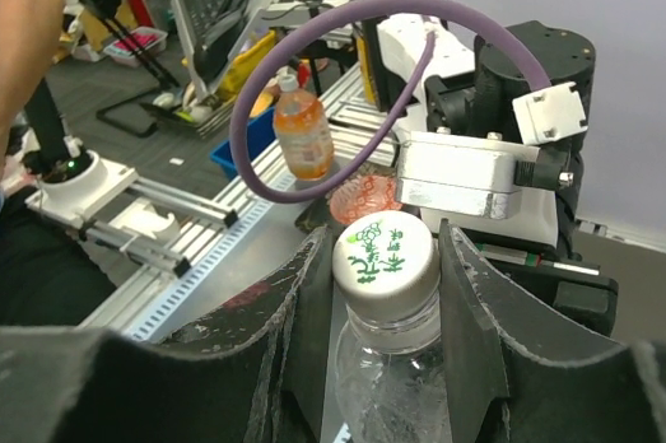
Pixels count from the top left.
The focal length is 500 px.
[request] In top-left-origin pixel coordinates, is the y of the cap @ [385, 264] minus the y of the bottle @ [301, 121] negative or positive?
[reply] positive
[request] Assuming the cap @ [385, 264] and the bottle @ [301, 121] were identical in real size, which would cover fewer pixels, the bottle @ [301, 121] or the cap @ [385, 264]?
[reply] the bottle
